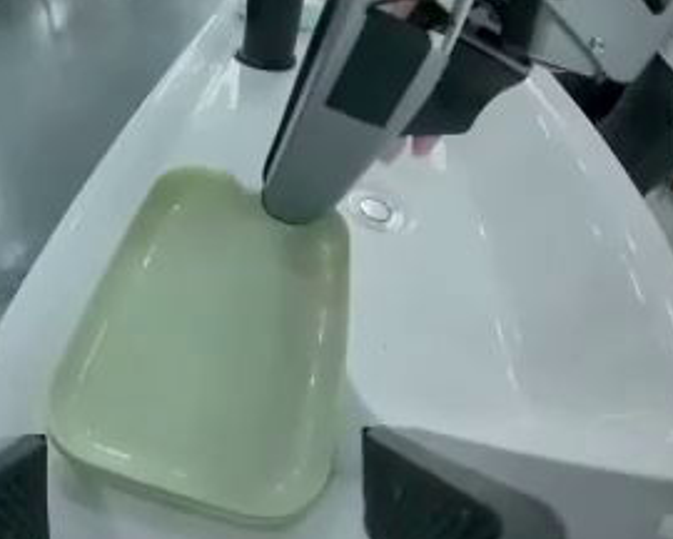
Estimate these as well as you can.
Prompt: Kindly provide the distance between point (375, 43) and point (165, 145). Use inches.
Response: Somewhere around 4.9 inches.

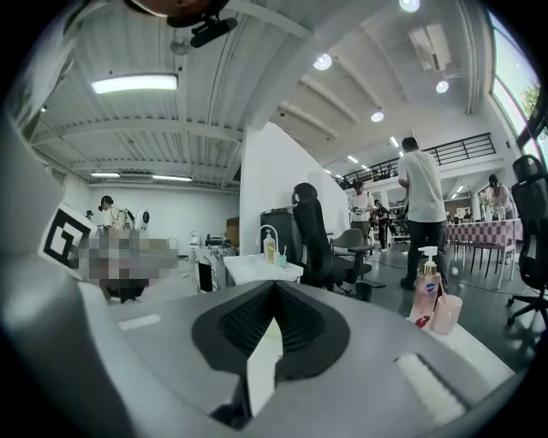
Prompt: Kindly provide the distance between point (278, 119) and point (245, 195). Use inches.
Response: Somewhere around 193.1 inches.

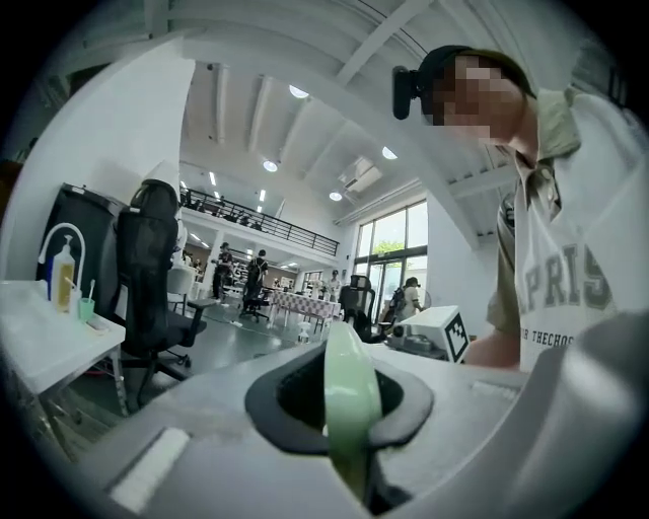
Prompt: Kindly provide the distance between point (332, 162) and point (439, 330). Use inches.
Response: Somewhere around 243.0 inches.

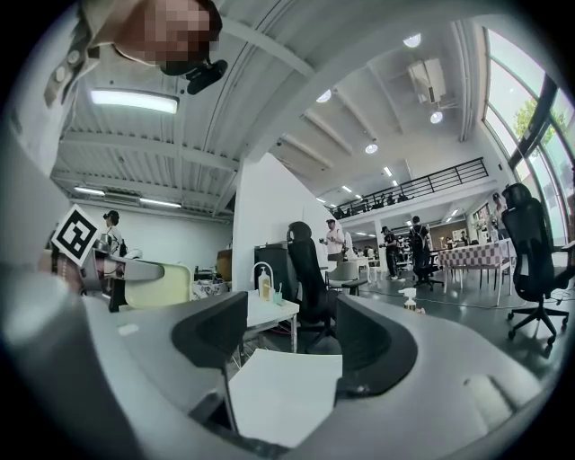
Prompt: Kindly provide the distance between point (247, 176) and point (248, 150). Use inches.
Response: Somewhere around 15.9 inches.

